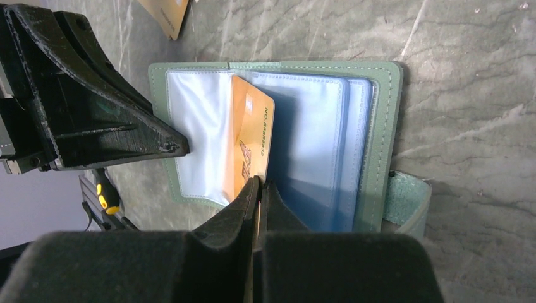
- If a vertical line is drawn on the image halfway between the orange-gold card at pixel (x=251, y=118) and the wallet at pixel (x=393, y=197), is the orange-gold card at pixel (x=251, y=118) to its left or right?
Options: right | left
- left
- In the camera's view, which way, left or right, should the wallet at pixel (x=393, y=197) be pushed to move it toward the gripper?
Options: left | right
- left
